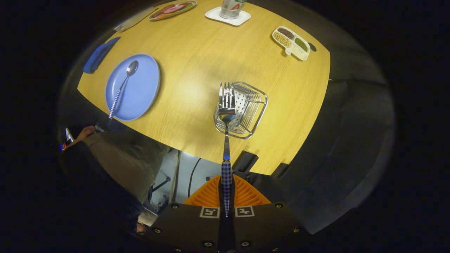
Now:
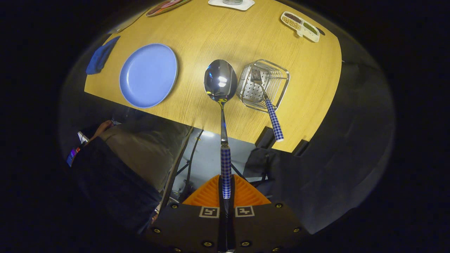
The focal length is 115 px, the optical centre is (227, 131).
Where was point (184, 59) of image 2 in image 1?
[168, 75]
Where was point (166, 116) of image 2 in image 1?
[144, 132]
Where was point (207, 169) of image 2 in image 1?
[185, 186]
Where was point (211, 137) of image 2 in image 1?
[189, 157]
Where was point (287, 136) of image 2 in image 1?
[266, 160]
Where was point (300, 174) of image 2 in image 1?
[281, 194]
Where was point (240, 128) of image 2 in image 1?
[216, 151]
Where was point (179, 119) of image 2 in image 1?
[156, 137]
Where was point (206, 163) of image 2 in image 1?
[185, 180]
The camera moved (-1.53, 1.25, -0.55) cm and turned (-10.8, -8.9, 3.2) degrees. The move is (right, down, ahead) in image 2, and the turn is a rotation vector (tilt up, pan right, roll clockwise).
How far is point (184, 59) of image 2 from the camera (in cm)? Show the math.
Same point in image 1: (168, 75)
Lens distortion: too large to triangulate
Depth ≈ 21.8 cm
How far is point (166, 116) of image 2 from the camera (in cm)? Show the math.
Same point in image 1: (144, 132)
Lens distortion: too large to triangulate
Depth ≈ 29.1 cm
